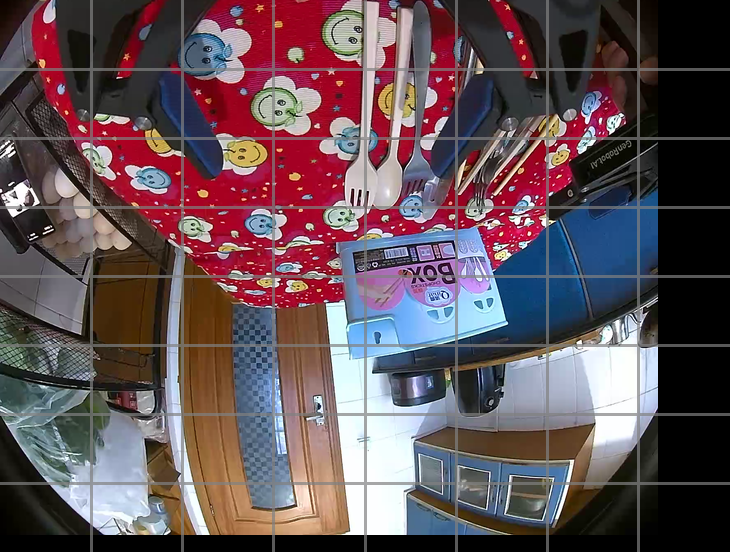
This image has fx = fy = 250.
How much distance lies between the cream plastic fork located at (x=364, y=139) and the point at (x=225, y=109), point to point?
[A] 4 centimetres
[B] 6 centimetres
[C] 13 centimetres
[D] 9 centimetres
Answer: D
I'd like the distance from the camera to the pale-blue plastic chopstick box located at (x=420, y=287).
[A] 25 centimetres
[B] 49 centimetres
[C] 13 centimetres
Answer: A
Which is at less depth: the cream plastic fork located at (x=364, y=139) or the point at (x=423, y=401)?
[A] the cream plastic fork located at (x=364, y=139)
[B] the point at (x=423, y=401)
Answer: A
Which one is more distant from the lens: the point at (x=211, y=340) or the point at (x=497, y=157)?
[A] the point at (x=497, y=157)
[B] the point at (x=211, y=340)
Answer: B
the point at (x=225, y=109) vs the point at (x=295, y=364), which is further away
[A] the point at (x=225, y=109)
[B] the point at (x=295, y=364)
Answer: B
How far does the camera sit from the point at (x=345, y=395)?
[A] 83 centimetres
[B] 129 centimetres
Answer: B
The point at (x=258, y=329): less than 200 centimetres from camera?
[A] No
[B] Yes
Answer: B
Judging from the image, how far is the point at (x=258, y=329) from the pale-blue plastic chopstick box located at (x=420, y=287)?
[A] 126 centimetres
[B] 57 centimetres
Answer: A
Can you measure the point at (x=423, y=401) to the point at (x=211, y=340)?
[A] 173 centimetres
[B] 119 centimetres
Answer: B
